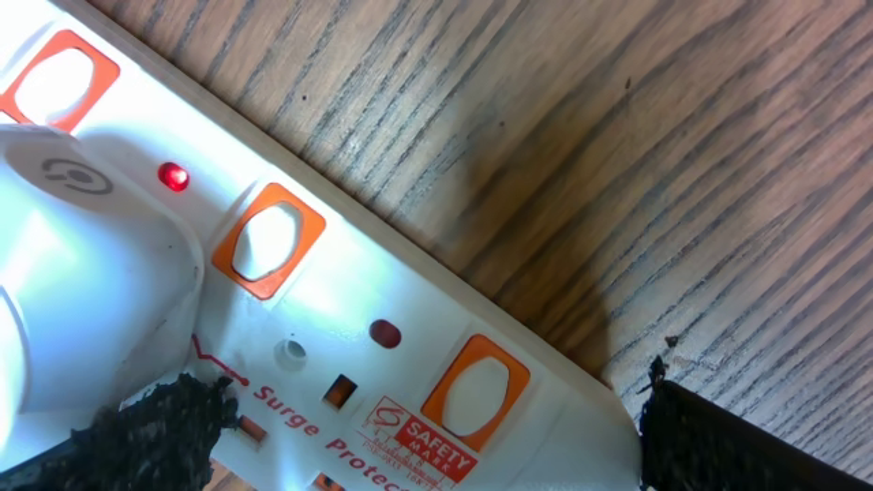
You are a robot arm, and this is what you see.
how far should the hand go to the side and up or down to be in front of the socket seen at column 408, row 340
Measure in mm.
Left: 5 millimetres, then up: 13 millimetres
How close are the fingertips to the white adapter block seen at column 82, row 273, distance-wise in mm?
~67 millimetres
Which way, and how far, should the hand shift sideways to be centered on the orange-framed switch seen at column 469, row 396 in mm?
Right: 8 millimetres
Compute the distance along the gripper's forward axis from the finger tips to the socket seen at column 408, row 340. Measure in mm.
~5 millimetres
